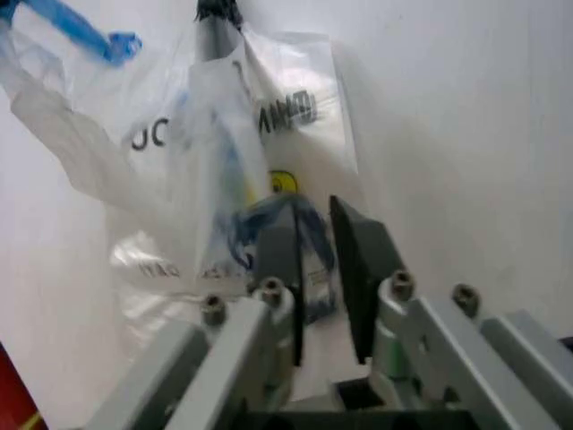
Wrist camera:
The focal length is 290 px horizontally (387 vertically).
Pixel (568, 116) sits 38 centimetres from the camera.
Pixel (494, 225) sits 43 centimetres from the camera.
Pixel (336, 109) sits 38 centimetres from the camera.
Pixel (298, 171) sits 43 centimetres from the camera.
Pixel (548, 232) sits 42 centimetres from the camera.
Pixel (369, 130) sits 43 centimetres from the camera.
